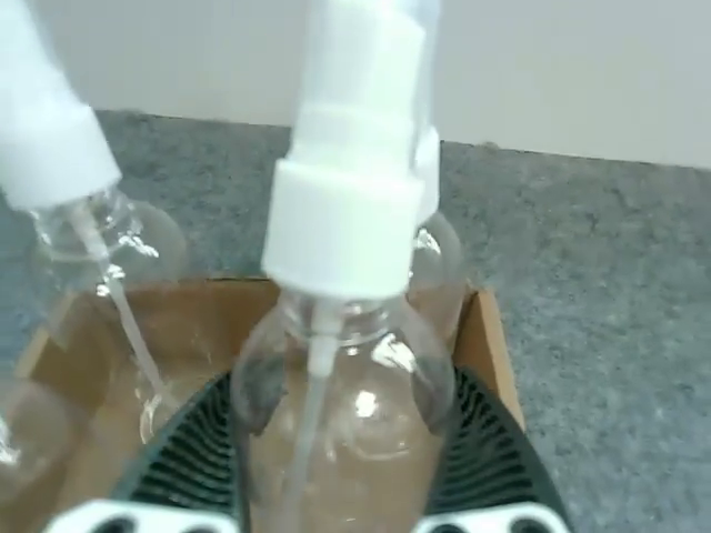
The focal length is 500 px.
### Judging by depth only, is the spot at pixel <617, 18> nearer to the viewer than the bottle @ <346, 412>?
No

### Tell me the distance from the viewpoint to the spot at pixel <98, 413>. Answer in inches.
7.4

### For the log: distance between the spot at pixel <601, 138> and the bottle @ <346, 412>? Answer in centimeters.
28.5

